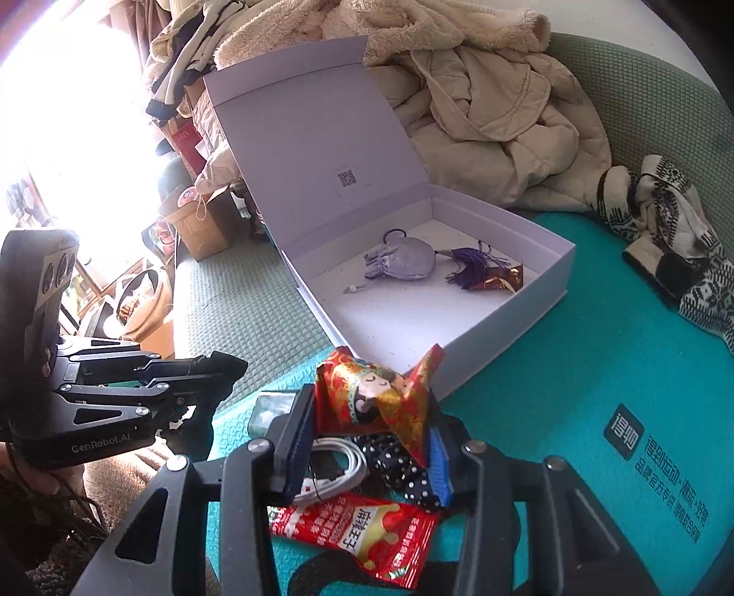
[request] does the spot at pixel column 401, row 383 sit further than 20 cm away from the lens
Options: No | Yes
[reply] No
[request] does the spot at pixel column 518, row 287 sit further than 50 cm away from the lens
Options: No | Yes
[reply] No
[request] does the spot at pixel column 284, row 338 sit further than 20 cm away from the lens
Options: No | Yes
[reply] Yes
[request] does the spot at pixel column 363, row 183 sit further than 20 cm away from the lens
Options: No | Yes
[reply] Yes
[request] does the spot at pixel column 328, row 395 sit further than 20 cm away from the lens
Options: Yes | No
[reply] No
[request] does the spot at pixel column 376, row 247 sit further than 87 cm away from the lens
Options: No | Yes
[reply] No
